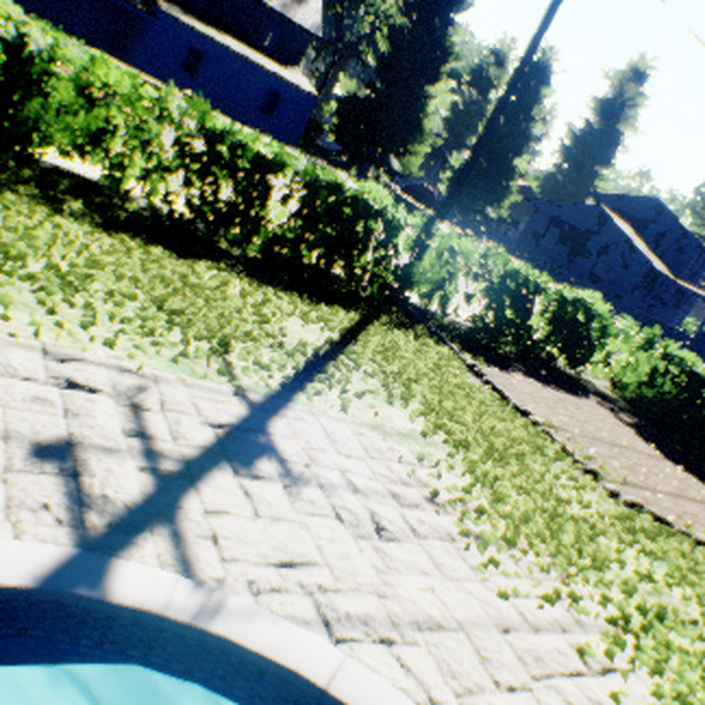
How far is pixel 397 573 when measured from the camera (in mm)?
4936

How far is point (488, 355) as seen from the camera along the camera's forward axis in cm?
1361

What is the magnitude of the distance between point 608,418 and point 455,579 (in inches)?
374

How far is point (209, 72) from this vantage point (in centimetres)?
3966

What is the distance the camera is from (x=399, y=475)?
254 inches

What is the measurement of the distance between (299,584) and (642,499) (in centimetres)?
693

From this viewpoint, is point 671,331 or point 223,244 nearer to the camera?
point 223,244

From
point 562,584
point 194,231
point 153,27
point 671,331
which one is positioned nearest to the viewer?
point 562,584

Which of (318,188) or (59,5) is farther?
(59,5)

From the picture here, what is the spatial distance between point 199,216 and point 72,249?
3343mm

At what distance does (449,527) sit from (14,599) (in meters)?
3.53

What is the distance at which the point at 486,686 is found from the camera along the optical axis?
4249 mm

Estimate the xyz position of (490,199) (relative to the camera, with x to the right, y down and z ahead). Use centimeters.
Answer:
(1141, -1256, 5573)

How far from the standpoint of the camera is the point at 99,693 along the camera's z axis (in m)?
3.76

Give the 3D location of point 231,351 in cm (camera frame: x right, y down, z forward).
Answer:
(-121, -2, 725)

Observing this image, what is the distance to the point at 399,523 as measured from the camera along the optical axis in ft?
18.4

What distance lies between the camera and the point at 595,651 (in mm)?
5076

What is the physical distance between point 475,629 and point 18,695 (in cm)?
274

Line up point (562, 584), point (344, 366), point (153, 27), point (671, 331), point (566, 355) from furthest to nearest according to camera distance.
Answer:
point (671, 331) > point (153, 27) > point (566, 355) > point (344, 366) > point (562, 584)

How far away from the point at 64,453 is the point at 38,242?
12.1ft

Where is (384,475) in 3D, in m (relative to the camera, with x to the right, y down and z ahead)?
(0.31, 1.10, 6.30)

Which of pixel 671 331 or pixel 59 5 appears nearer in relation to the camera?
pixel 59 5

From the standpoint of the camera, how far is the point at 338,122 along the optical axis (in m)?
40.2
